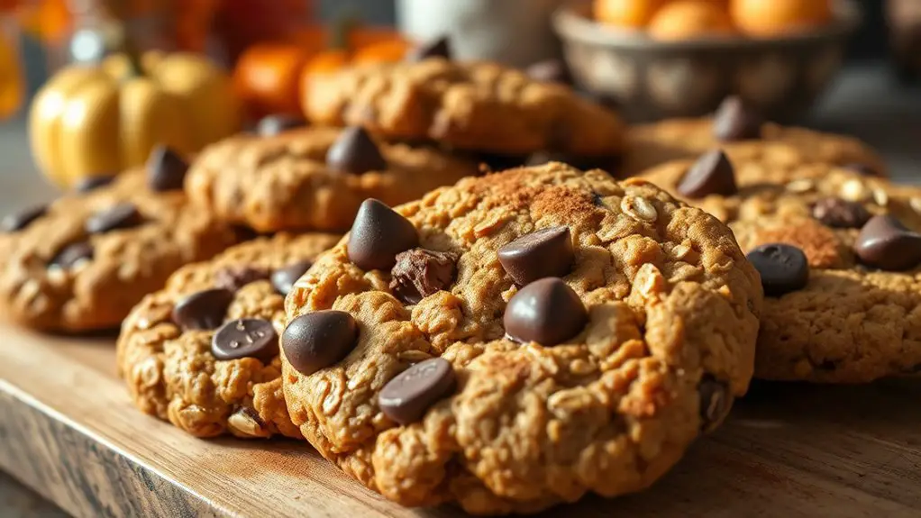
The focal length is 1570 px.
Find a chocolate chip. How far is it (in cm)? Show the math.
Position in the image: (416, 390)
Endpoints: (384, 413), (452, 368)
Span in pixels = sqrt((452 - 384)^2 + (413 - 368)^2) = 82 px
Physical span ≈ 1.4 cm
Depth = focal length * physical span / span in pixels = 1570 * 1.4 / 82 = 26.8 cm
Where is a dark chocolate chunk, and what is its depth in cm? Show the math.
Position in the image: (246, 340)
Endpoints: (211, 342), (278, 339)
Span in pixels = sqrt((278 - 211)^2 + (342 - 339)^2) = 67 px
Physical span ≈ 1.3 cm
Depth = focal length * physical span / span in pixels = 1570 * 1.3 / 67 = 30.5 cm
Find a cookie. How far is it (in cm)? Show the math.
Position in the image: (521, 340)
Endpoints: (286, 377), (761, 303)
Span in pixels = sqrt((761 - 286)^2 + (377 - 303)^2) = 481 px
Physical span ≈ 8.3 cm
Depth = focal length * physical span / span in pixels = 1570 * 8.3 / 481 = 27.1 cm
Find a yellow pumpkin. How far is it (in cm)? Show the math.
Position in the image: (128, 113)
Endpoints: (31, 135), (232, 89)
Span in pixels = sqrt((232 - 31)^2 + (135 - 89)^2) = 206 px
Physical span ≈ 6.2 cm
Depth = focal length * physical span / span in pixels = 1570 * 6.2 / 206 = 47.3 cm
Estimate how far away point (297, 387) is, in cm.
27.9
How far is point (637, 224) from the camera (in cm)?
28.7
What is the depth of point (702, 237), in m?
0.283
